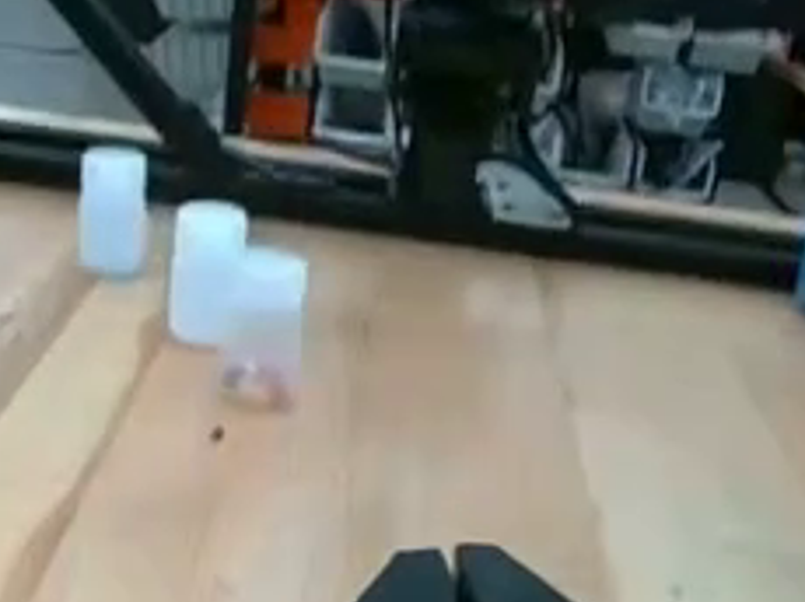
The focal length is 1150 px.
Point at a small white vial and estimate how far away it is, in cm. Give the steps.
Pixel: (113, 169)
Endpoints: (115, 148), (115, 274)
Span in pixels = 274 - 148 = 126 px
Real span: about 6.5 cm
Distance from the camera = focal length * real span / span in pixels = 1150 * 6.5 / 126 = 59.3 cm
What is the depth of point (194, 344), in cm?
53.5
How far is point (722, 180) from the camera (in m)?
2.541
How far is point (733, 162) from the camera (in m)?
2.519
